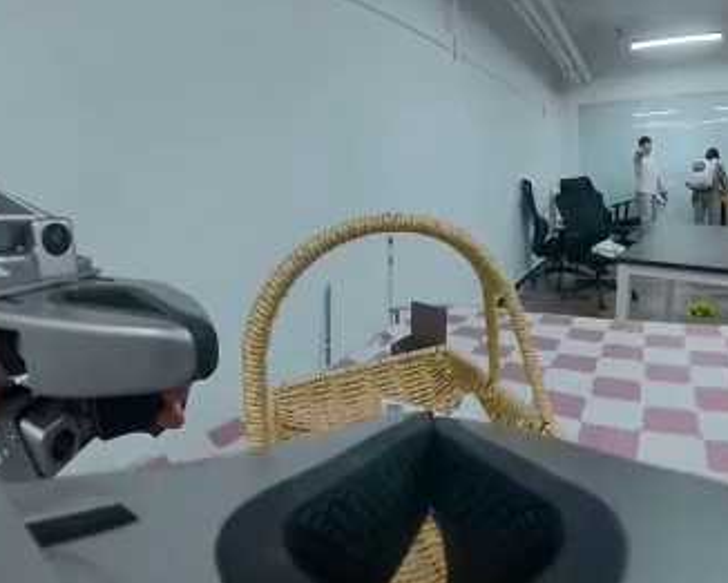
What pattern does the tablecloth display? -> A pink and white checkered pattern
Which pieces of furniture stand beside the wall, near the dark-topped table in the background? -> Black office chairs
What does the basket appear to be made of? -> The basket appears to be made of a woven, straw-coloured material such as wicker.
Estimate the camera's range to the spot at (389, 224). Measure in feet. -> Approximately 0.5 ft.
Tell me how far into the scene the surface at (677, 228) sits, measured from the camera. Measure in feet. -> Approximately 4.8 ft.
